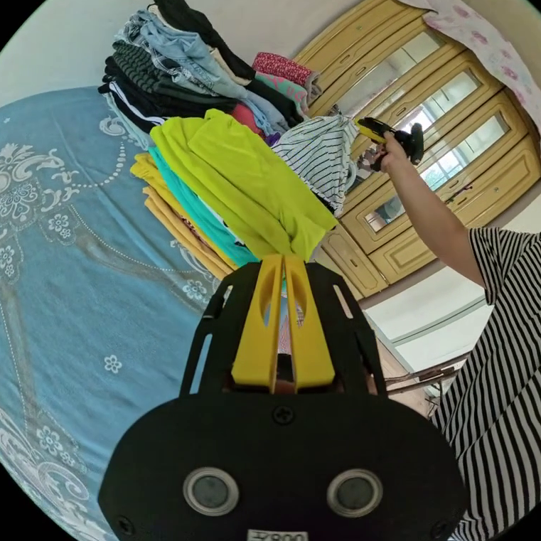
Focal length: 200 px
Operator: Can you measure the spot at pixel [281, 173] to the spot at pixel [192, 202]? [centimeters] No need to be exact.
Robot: 25 cm
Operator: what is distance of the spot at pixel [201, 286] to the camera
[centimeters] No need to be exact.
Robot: 41 cm
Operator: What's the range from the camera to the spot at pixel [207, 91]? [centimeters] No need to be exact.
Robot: 49 cm
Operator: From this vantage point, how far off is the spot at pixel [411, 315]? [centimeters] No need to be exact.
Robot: 198 cm
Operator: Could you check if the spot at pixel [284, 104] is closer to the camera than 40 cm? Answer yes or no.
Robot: no
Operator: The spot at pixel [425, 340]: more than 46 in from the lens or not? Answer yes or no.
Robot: yes
